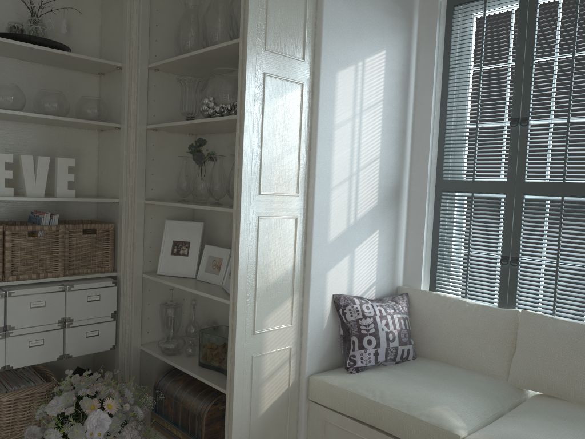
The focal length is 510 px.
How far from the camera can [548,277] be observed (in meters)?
2.36

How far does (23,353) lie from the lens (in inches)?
96.1

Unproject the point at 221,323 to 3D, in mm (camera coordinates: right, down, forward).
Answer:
(-400, 583, 2850)

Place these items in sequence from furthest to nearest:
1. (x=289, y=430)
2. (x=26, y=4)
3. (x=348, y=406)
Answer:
(x=26, y=4), (x=289, y=430), (x=348, y=406)

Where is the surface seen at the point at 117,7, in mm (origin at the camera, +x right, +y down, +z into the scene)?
(-973, -1183, 2824)

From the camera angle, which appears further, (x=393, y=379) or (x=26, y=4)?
(x=26, y=4)

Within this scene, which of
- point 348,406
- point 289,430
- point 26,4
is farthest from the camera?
point 26,4

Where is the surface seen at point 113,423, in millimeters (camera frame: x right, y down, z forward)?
(-764, 871, 2160)

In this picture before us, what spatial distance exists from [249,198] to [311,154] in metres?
0.41

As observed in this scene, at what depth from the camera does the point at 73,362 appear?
9.90ft

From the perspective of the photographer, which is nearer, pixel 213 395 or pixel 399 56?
pixel 213 395

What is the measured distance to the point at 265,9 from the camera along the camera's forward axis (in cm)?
212

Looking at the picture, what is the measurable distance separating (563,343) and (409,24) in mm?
1795

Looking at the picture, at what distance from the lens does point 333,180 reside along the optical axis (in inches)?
96.1

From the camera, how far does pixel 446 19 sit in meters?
2.71

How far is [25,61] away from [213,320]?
1.73 metres

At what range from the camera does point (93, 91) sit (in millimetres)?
2981

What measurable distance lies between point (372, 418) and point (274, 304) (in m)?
0.64

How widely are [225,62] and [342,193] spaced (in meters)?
0.88

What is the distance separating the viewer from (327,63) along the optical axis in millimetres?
2347

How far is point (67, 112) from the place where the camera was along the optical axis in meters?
2.65

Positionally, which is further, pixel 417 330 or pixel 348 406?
pixel 417 330

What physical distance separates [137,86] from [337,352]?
5.75 feet
